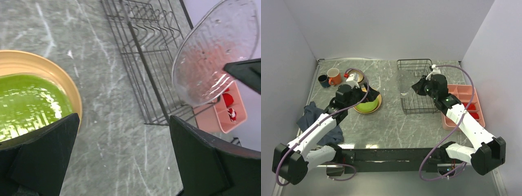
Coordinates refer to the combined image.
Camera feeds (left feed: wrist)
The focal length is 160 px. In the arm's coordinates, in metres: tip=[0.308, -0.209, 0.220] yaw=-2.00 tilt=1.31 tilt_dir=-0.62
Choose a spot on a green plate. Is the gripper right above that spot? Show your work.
Green plate: at (29, 102)
Where the gripper would land: (65, 138)
Gap right in the image ≈ -0.075 m
Gap up in the image ≈ 0.048 m
Image right, in the arm's axes = (cos(yaw), sin(yaw)) = (cos(-2.00), sin(-2.00)) = (-0.416, -0.909)
Image up, in the arm's axes = (-sin(yaw), cos(yaw)) = (0.909, -0.416)
Move = gap right * image right + gap up * image up = -0.075 * (-0.416, -0.909) + 0.048 * (0.909, -0.416) = (0.075, 0.048) m
Target = tip + move = (0.308, -0.209) + (0.075, 0.048) = (0.383, -0.161) m
Distance to move = sqrt(0.075^2 + 0.048^2) = 0.089 m
Lined up (within 0.02 m)? 0.089 >= 0.02, so no
